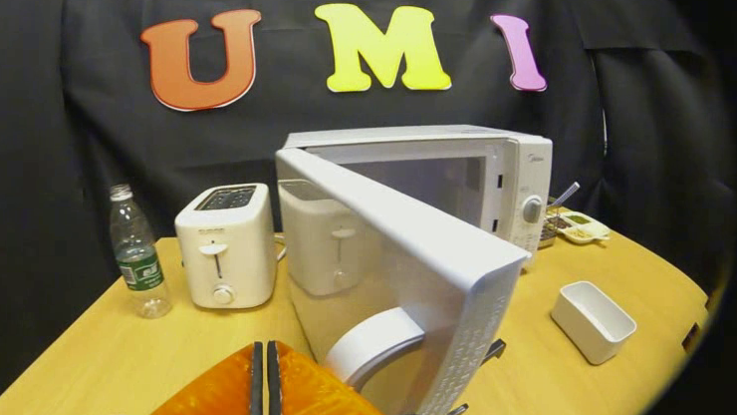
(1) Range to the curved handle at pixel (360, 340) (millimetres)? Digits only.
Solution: 121
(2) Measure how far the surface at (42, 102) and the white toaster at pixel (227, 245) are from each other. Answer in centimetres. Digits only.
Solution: 62
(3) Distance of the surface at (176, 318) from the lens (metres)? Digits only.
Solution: 0.36
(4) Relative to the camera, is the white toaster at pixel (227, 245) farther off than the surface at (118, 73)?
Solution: no
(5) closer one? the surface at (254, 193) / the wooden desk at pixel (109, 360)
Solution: wooden desk at pixel (109, 360)
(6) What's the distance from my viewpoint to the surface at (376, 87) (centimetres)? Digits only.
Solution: 75
